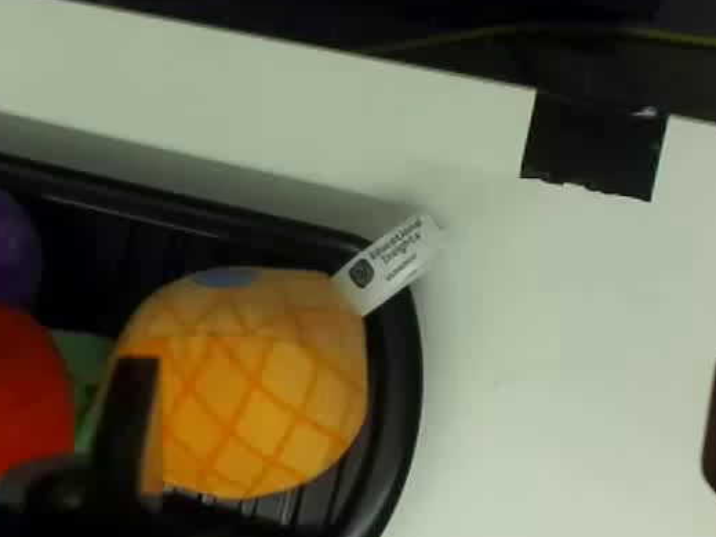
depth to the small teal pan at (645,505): No small teal pan in this image.
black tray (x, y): (398,452)
